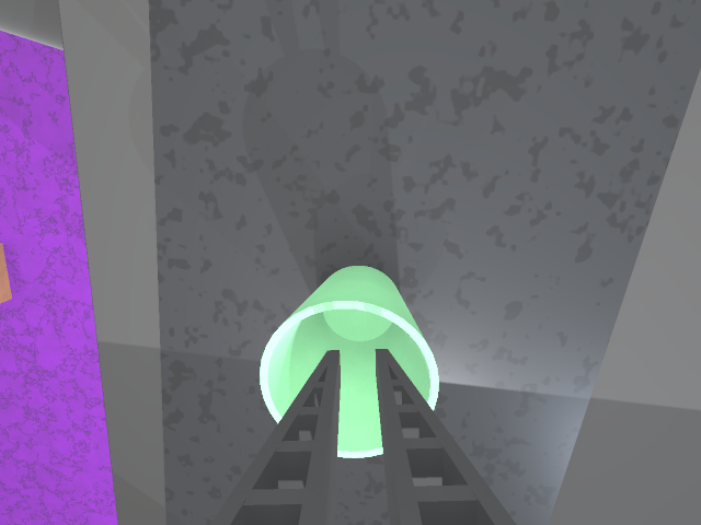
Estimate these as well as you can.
what depth is point (x=613, y=321) at
(in millimetres) Tell me briefly.
Answer: The camera's distance to point (x=613, y=321) comes out to 206 mm.
what depth is the cup located at (x=355, y=352) at
(in millimetres) Use a full sentence.
Answer: The camera's distance to the cup located at (x=355, y=352) comes out to 207 mm.
what depth is point (x=229, y=461) at
(in millimetres) Tell me briefly.
Answer: The camera's distance to point (x=229, y=461) comes out to 252 mm.
what depth is point (x=410, y=208) at
(in millimetres) Tell me briefly.
Answer: The camera's distance to point (x=410, y=208) comes out to 198 mm.
